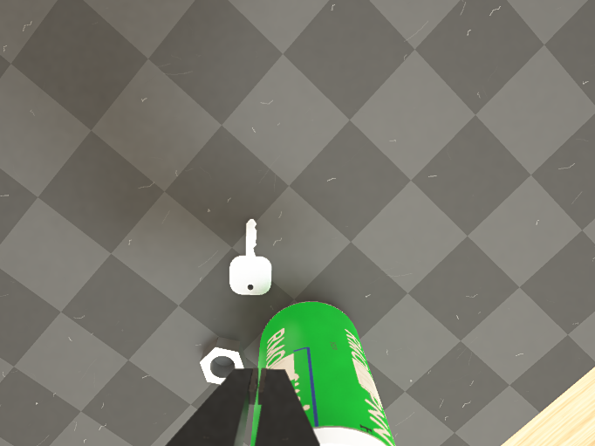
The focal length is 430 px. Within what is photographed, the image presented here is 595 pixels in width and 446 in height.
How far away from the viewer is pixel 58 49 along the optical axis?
0.24 m

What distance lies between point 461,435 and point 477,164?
7.85 inches

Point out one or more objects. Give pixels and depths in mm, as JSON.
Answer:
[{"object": "key", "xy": [250, 267], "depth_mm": 270}, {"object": "can", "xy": [328, 380], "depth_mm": 194}, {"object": "nut", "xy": [222, 349], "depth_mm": 272}]

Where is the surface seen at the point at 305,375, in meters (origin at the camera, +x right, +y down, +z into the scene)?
(0.004, 0.072, 0.199)

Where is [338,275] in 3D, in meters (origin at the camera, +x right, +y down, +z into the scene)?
(0.027, 0.034, 0.276)

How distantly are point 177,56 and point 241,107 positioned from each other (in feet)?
0.14

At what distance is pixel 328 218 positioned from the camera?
0.874ft

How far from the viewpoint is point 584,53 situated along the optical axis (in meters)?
0.25

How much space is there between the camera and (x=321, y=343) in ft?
0.74

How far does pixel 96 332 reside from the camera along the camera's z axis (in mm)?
280

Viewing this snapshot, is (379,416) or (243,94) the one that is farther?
(243,94)

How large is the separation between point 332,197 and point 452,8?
0.12 meters

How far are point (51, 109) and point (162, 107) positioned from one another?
0.207ft

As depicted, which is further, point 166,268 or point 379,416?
point 166,268

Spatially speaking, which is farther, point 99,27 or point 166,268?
point 166,268

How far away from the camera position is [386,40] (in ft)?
0.79

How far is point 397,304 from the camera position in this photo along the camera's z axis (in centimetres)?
28.3

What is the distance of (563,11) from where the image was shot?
0.789 ft
